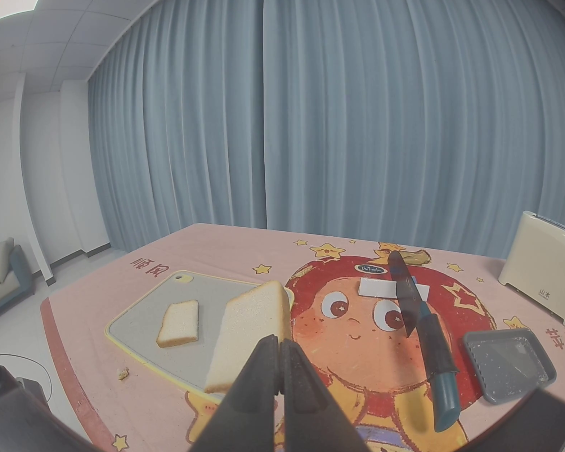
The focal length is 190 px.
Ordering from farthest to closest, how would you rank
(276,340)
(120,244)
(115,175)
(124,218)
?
(120,244) > (124,218) > (115,175) > (276,340)

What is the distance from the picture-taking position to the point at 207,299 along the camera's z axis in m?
0.275

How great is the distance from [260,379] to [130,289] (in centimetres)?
38.8

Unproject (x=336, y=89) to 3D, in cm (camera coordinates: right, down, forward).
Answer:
(26.6, -68.7, 81.3)

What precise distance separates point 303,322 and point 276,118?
1.006 meters

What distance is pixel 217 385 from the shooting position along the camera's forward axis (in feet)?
0.236

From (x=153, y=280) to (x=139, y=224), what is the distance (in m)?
1.937

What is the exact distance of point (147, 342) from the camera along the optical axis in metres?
0.182

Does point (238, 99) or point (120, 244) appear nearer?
point (238, 99)

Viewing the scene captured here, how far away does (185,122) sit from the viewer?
116.9cm

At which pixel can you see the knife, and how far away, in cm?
[424,328], 13.6 cm

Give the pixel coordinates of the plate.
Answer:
[507, 356]

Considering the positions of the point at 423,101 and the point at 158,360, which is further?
the point at 423,101

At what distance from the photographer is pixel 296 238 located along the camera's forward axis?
0.521 metres

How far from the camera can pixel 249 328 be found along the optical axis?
10.1 cm

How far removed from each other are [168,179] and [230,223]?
70.4 cm

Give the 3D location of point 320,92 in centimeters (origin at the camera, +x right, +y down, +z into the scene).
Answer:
(19.7, -70.1, 86.1)

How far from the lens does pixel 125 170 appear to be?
1610 millimetres

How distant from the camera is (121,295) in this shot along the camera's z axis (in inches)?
10.77
